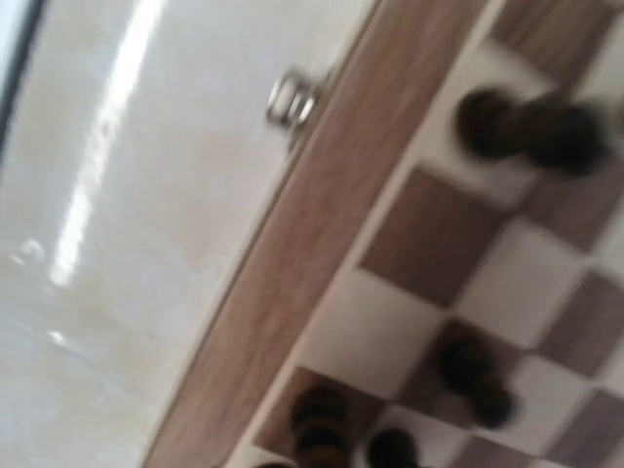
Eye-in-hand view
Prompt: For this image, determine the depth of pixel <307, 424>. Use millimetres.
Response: Looks like 122 millimetres.

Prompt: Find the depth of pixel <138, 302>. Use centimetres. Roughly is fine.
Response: About 15 centimetres.

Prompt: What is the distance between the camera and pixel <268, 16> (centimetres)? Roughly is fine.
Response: Close to 13 centimetres.

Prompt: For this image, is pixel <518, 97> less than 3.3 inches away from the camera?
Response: nope

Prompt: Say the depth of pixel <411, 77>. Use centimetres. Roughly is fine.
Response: It's 11 centimetres away.

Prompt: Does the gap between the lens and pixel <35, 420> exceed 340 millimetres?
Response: nope

